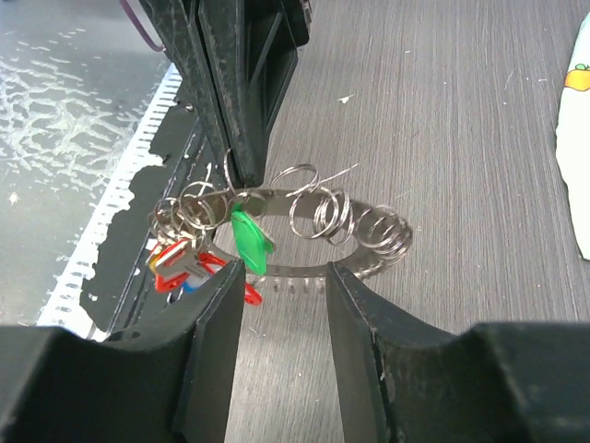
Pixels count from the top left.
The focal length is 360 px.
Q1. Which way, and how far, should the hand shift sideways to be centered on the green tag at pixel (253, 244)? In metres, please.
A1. 0.015 to the left

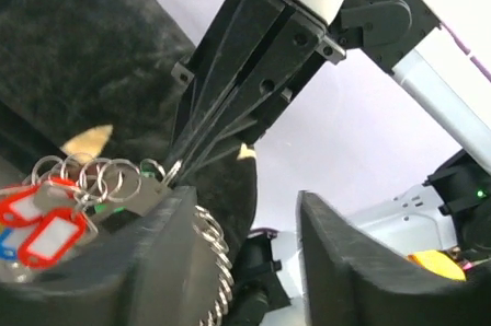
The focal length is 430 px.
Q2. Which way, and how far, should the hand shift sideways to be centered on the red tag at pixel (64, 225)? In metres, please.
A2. 0.097 to the left

